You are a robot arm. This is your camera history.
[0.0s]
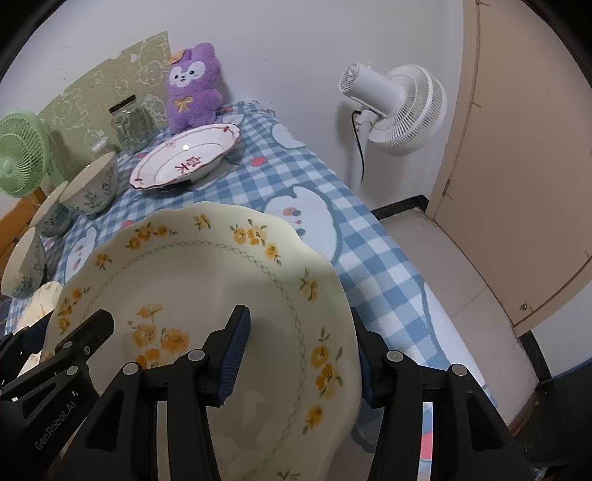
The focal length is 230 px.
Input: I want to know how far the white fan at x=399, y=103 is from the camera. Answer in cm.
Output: Roughly 43.4 cm.
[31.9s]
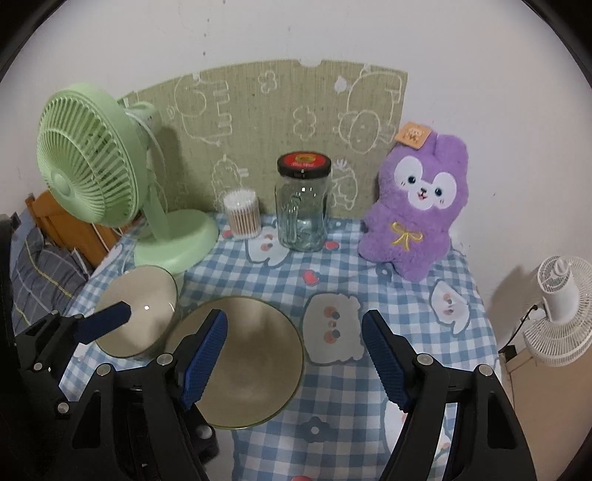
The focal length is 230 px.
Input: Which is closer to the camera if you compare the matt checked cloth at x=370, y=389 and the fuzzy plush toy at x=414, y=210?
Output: The matt checked cloth.
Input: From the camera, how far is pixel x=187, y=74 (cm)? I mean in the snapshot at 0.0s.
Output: Roughly 33.2 cm.
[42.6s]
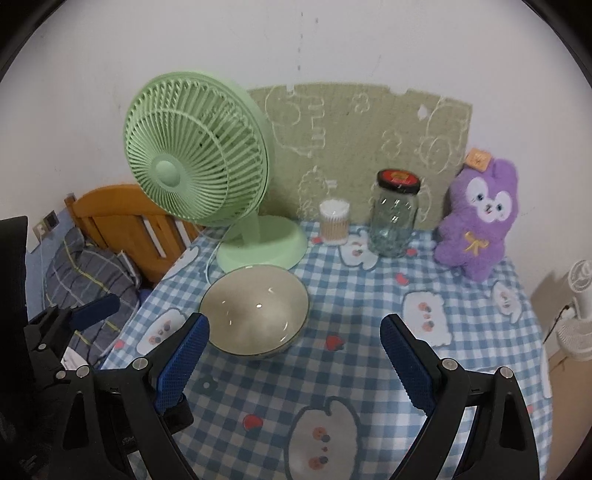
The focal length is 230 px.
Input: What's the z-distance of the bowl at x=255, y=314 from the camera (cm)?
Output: Roughly 28.5 cm.
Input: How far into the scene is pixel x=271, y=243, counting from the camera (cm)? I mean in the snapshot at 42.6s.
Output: Roughly 40.5 cm.
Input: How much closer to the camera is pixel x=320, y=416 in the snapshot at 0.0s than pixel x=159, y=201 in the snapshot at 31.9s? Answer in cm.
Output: 24.8 cm.
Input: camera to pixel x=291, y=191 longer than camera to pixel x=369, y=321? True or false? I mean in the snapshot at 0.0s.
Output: True.
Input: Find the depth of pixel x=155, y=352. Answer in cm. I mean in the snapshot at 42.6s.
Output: Roughly 7.3 cm.
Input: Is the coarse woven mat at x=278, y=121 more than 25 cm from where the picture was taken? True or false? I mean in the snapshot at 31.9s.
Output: True.
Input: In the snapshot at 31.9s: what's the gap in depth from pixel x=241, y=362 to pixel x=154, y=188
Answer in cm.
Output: Roughly 8.9 cm.
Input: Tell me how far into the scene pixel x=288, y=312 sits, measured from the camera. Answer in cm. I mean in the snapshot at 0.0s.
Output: Roughly 12.0 cm.
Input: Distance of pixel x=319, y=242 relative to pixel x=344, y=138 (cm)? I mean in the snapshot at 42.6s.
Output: Roughly 19.9 cm.
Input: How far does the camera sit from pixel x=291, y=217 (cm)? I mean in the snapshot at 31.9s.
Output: Roughly 30.3 cm.
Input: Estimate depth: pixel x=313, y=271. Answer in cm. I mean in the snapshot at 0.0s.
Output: Roughly 11.5 cm.
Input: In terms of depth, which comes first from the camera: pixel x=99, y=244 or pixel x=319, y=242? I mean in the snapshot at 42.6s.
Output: Pixel x=319, y=242.
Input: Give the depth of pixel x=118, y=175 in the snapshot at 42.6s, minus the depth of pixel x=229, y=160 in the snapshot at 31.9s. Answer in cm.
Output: 17.0 cm.
